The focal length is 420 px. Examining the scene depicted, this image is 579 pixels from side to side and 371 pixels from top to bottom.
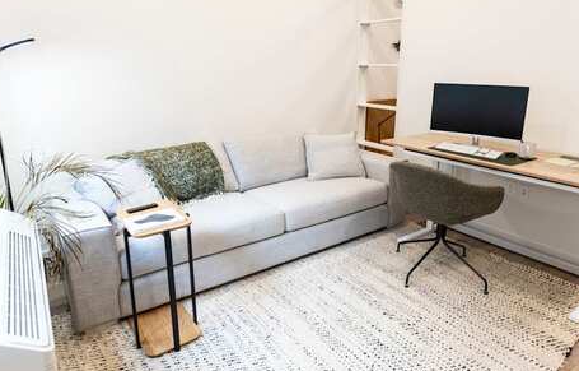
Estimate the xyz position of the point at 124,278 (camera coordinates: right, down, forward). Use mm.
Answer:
(-867, 485, 2213)

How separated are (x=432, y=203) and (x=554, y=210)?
1004mm

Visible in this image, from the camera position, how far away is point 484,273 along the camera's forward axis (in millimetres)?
2755

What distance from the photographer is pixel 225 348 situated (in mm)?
2083

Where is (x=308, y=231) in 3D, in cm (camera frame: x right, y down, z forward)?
(13, 31, 290)

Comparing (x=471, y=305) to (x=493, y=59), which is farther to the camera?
(x=493, y=59)

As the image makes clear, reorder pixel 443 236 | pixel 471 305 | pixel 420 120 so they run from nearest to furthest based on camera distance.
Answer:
pixel 471 305 → pixel 443 236 → pixel 420 120

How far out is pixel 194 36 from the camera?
9.97ft

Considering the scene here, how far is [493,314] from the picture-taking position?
2.33 meters

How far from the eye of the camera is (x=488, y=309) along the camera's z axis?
2373 mm

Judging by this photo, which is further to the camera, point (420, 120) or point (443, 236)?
point (420, 120)

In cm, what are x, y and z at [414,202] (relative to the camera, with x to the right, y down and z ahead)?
(78, 10, 262)

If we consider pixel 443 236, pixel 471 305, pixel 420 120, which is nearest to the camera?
pixel 471 305

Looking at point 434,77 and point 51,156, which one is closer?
point 51,156

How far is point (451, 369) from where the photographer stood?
194 centimetres

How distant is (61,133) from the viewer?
2.68 metres

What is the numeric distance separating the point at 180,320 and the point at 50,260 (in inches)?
28.1

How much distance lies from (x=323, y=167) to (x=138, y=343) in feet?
6.03

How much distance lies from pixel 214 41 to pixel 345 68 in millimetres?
1377

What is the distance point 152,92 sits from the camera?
2943mm

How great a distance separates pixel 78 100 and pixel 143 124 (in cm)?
44

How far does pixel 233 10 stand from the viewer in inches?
125

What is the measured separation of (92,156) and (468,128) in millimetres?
2572
